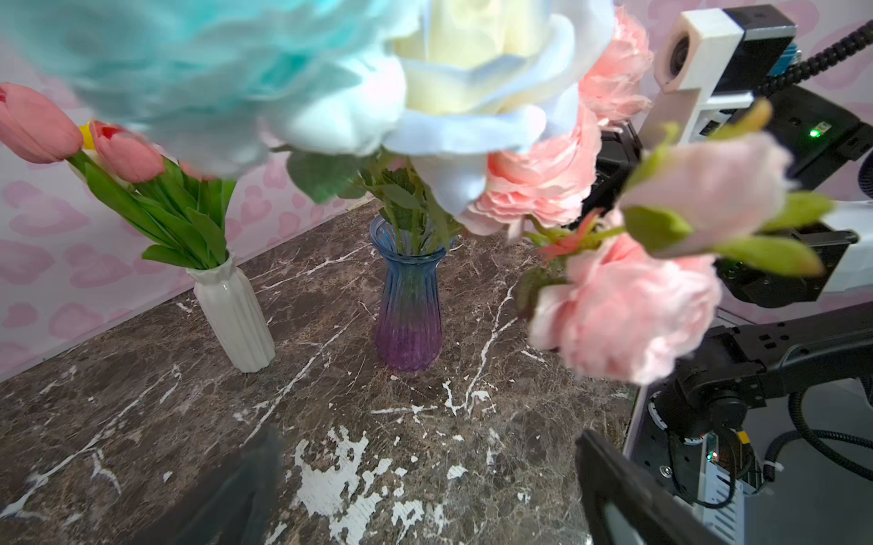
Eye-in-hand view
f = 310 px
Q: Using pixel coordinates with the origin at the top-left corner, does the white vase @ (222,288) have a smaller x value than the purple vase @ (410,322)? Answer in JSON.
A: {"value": "yes"}
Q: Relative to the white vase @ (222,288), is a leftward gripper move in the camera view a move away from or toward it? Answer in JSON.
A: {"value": "toward"}
